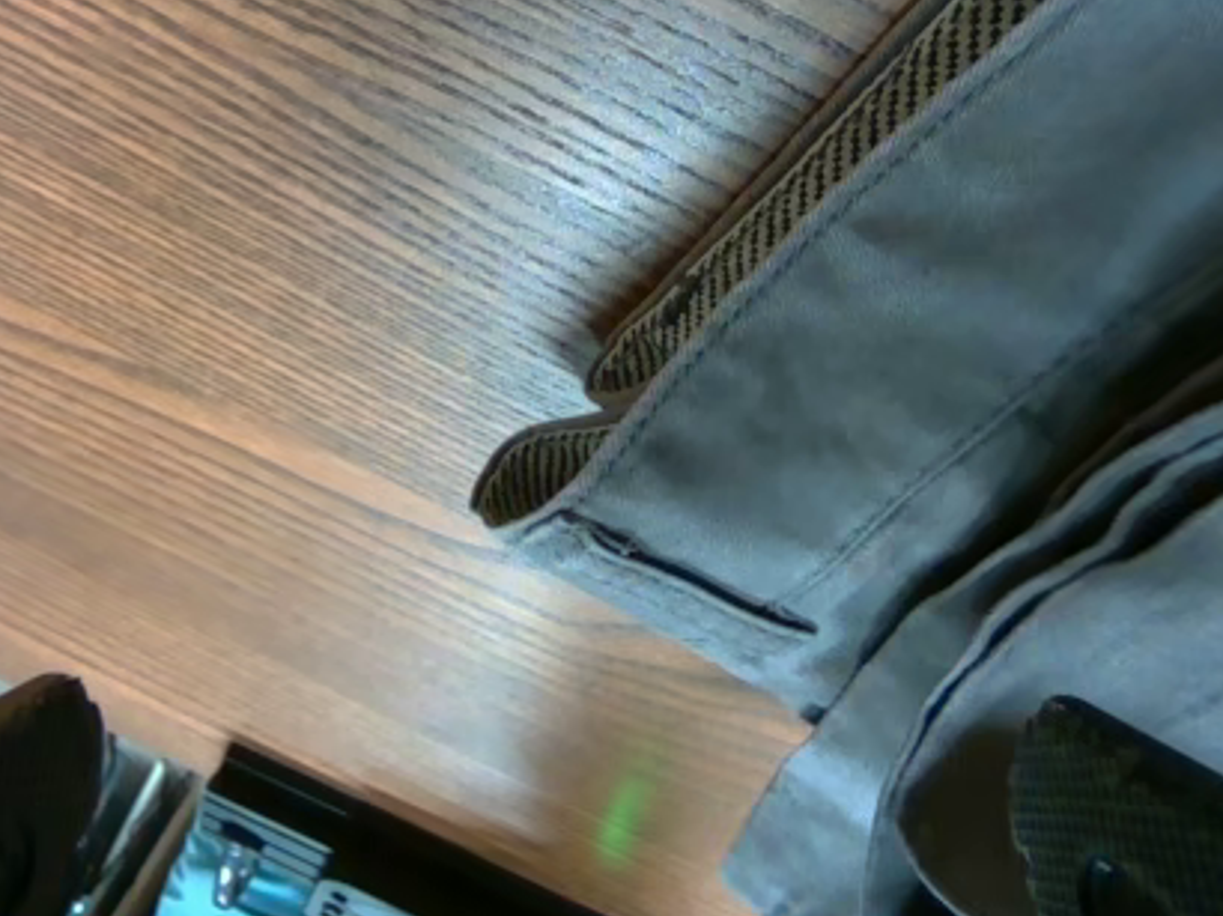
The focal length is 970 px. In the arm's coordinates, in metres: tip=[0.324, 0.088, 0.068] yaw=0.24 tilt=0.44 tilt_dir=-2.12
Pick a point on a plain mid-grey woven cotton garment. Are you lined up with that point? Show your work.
Plain mid-grey woven cotton garment: at (1158, 299)
Going straight down, the gripper lands at: (699, 336)
Error right in the image ~ 0.057 m
Error up in the image ~ 0.014 m
Image right, in the arm's axes = (cos(yaw), sin(yaw)) = (cos(0.24), sin(0.24)) = (0.971, 0.238)
Image up, in the arm's axes = (-sin(yaw), cos(yaw)) = (-0.238, 0.971)
Move = error right * image right + error up * image up = 0.057 * (0.971, 0.238) + 0.014 * (-0.238, 0.971) = (0.052, 0.027) m
Target = tip + move = (0.324, 0.088) + (0.052, 0.027) = (0.376, 0.115) m
Distance to move = sqrt(0.052**2 + 0.027**2) = 0.059 m
Lined up (within 0.02 m)? 0.059 >= 0.02, so no
